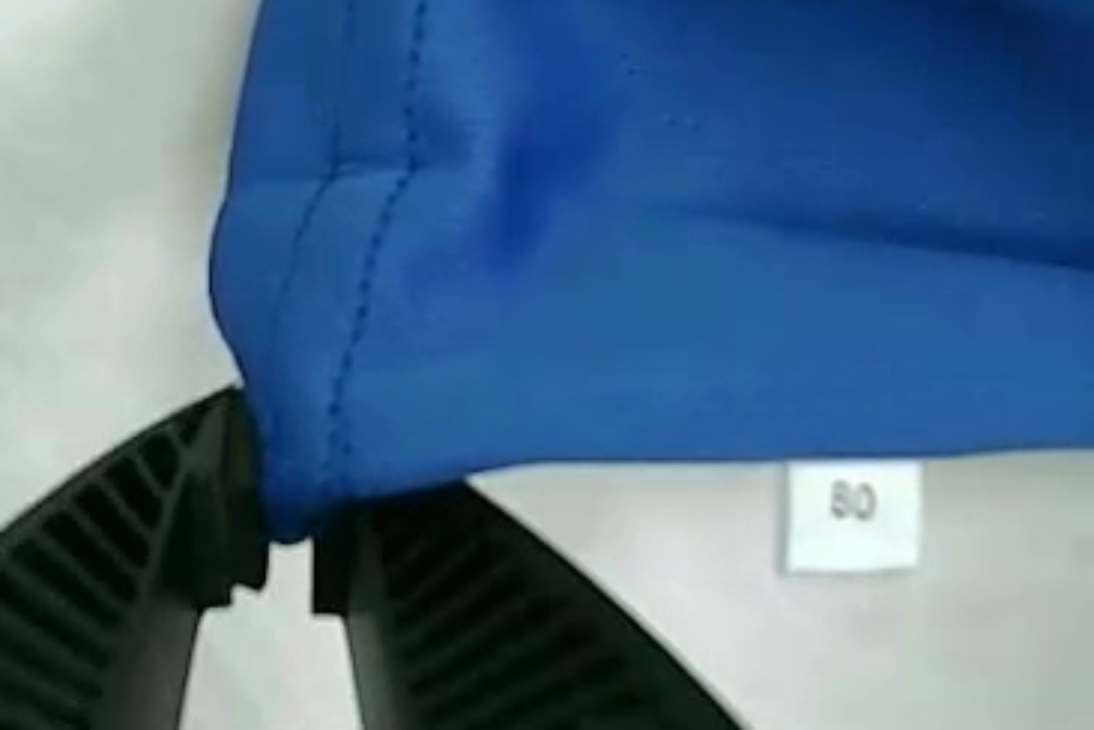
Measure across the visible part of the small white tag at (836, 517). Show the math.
Physical size ≈ 1.7 cm
Edges: (787, 517), (919, 517)
Size in pixels = 919 - 787 = 132 px
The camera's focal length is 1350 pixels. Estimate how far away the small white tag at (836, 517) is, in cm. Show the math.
Depth = focal length × physical size / size in pixels = 1350 × 1.7 / 132 = 17.4 cm
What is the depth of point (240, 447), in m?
0.127
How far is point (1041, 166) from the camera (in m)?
0.160
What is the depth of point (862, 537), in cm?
17.6
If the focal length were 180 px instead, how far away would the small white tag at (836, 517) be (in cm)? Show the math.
Depth = focal length × physical size / size in pixels = 180 × 1.7 / 132 = 2.3 cm
